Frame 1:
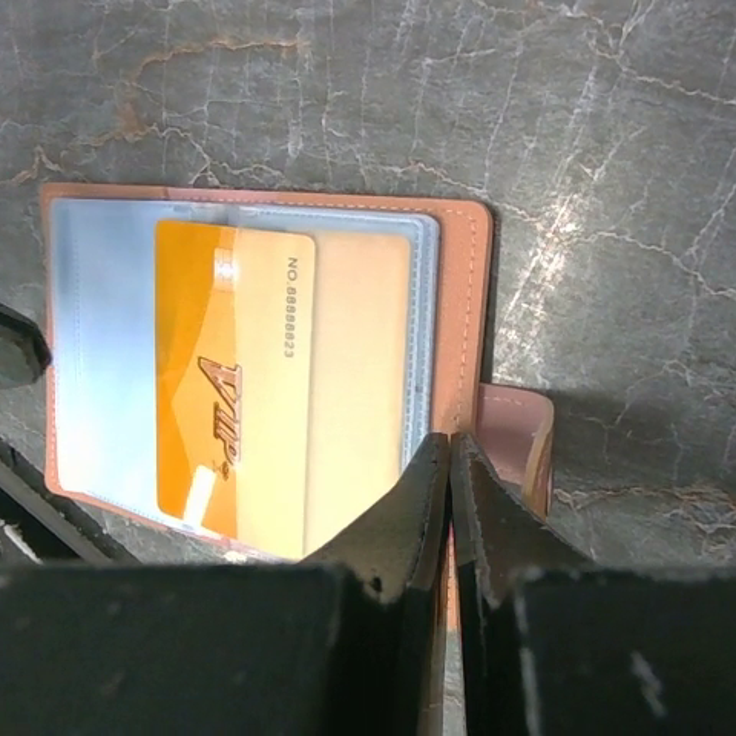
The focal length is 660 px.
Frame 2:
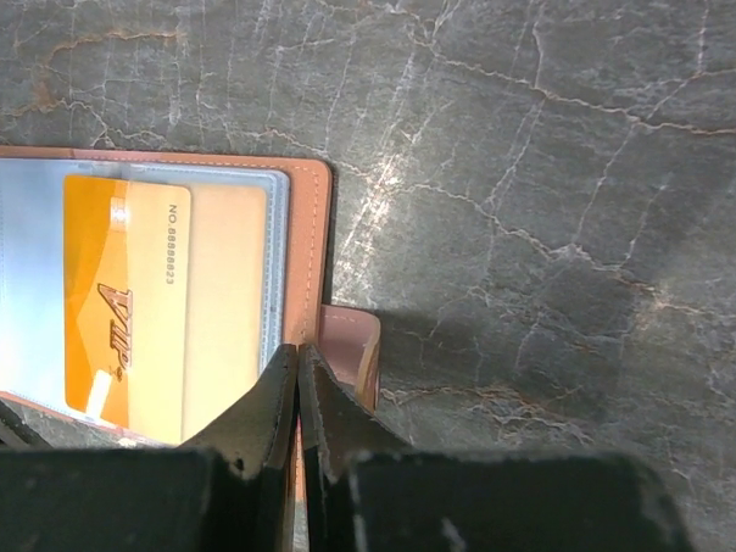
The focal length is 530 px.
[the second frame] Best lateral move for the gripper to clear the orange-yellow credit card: right.
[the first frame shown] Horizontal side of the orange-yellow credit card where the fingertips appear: right
